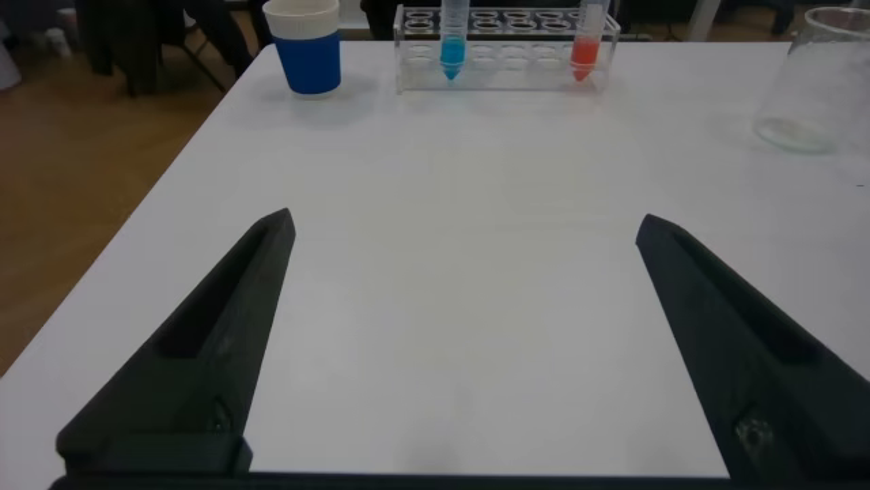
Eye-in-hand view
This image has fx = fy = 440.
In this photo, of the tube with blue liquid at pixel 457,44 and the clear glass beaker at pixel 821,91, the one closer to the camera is the clear glass beaker.
